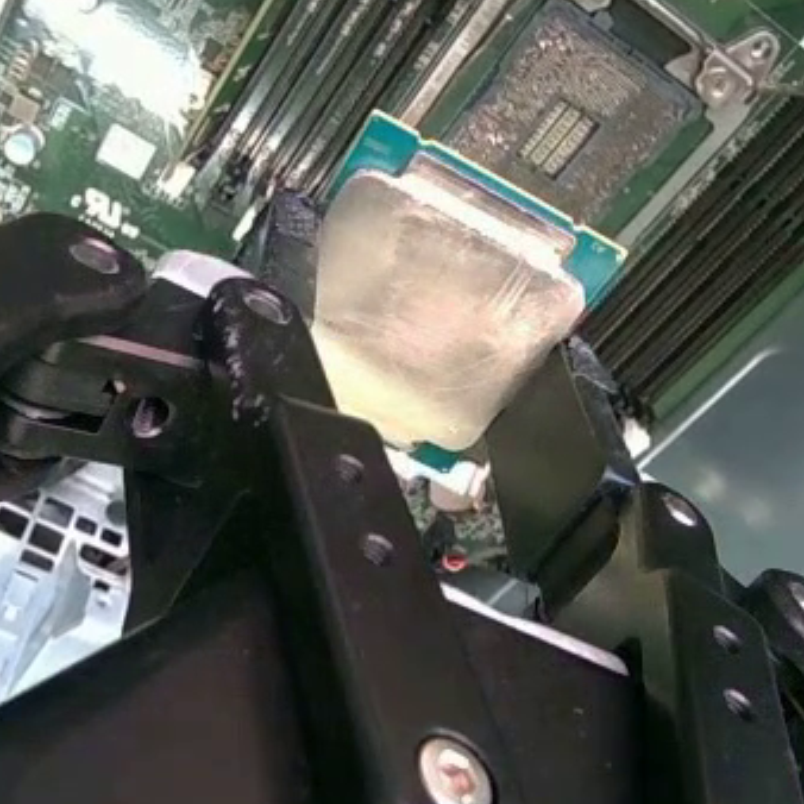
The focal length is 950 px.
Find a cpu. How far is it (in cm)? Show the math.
Position in the image: (441, 296)
Opposite edges: (317, 235), (535, 361)
Apparent size = √((535 - 317)² + (361 - 235)²) = 252 px
Actual size ≈ 4.0 cm
Distance from the camera = focal length · actual size / apparent size = 950 · 4.0 / 252 = 15.1 cm
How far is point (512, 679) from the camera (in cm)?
8.3
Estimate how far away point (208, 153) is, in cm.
25.4
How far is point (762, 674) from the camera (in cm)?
9.1
